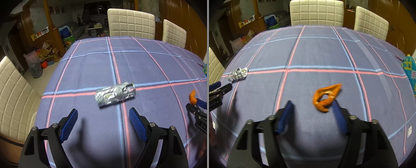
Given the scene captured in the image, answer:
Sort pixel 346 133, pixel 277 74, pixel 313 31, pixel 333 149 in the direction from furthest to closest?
pixel 313 31, pixel 277 74, pixel 333 149, pixel 346 133

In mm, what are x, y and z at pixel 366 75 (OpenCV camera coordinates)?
(125, -16, 155)

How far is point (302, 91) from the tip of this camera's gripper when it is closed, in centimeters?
3.0

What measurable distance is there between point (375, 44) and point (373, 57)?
0.577ft

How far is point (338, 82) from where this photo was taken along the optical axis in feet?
0.48

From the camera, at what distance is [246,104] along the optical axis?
4.62 inches

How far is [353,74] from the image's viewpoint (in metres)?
0.16

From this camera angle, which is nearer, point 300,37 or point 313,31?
point 300,37

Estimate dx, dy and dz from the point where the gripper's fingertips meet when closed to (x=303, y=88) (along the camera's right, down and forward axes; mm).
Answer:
(-17, -27, 11)

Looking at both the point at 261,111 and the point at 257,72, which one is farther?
the point at 257,72

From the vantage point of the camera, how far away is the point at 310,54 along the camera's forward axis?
7.66 inches

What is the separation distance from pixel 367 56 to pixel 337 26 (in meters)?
0.43

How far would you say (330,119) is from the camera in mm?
108

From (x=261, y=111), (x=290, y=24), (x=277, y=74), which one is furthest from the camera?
(x=290, y=24)

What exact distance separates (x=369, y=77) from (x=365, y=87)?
0.03 meters

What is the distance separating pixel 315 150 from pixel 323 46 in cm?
24.7

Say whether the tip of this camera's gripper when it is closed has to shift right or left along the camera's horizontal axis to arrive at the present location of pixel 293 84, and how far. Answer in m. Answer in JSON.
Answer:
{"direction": "left", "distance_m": 0.035}

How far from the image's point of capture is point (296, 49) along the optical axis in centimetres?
21.1

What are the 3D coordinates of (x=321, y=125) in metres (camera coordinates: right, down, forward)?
(0.014, 0.062, 0.103)

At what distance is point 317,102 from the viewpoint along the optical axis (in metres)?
0.12

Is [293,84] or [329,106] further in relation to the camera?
[293,84]

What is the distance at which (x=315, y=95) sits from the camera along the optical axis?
0.411 feet

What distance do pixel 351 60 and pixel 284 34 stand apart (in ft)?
0.98

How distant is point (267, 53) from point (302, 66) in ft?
0.45

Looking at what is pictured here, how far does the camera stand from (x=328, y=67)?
0.554 ft

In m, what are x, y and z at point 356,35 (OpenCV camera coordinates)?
(0.222, -0.238, 0.304)

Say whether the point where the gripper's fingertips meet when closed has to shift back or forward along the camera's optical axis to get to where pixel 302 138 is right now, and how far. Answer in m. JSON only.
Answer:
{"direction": "back", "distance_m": 0.037}
